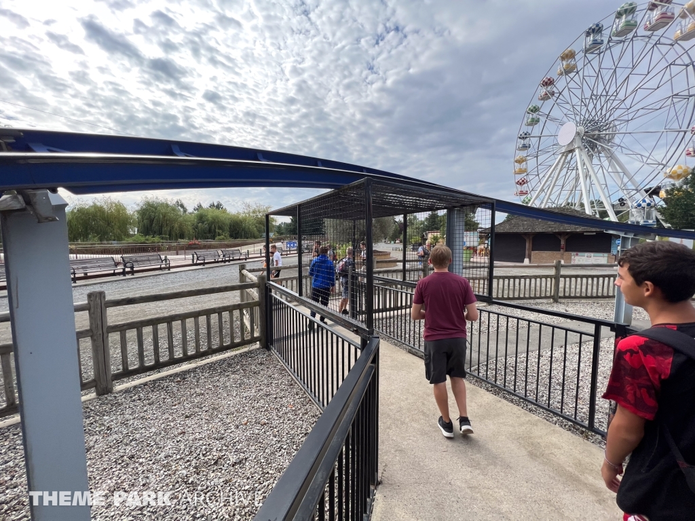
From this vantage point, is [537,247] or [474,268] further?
[537,247]

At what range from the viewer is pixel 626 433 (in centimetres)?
108

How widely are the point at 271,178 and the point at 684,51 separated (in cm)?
2757

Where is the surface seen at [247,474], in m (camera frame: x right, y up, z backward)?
(-0.76, -1.62, -2.32)

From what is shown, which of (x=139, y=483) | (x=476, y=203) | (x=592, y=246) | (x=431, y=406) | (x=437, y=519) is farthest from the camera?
(x=592, y=246)

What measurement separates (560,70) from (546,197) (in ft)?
32.4

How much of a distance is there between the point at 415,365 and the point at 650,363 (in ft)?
10.6

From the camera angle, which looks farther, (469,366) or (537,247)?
(537,247)

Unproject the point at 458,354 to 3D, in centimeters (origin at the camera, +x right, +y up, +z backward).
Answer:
(93, -79, -256)

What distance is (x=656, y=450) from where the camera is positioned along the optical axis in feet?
3.38

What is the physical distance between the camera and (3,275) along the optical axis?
11.4 meters

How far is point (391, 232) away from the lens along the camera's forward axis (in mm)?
6891

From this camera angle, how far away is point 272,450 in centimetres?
258

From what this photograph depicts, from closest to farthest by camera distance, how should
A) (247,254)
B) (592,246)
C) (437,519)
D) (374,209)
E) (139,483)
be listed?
(437,519) < (139,483) < (374,209) < (592,246) < (247,254)

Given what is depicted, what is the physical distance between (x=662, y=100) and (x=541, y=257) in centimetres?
1187

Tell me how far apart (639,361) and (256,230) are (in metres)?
50.8

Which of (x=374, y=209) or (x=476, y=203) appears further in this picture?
(x=374, y=209)

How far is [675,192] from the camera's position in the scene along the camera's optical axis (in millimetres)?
31750

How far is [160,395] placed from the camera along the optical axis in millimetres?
3430

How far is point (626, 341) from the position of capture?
3.59ft

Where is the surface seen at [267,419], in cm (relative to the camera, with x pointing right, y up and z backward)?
(-78, -156, -300)

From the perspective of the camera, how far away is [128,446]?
262 centimetres

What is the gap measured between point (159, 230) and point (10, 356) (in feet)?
128
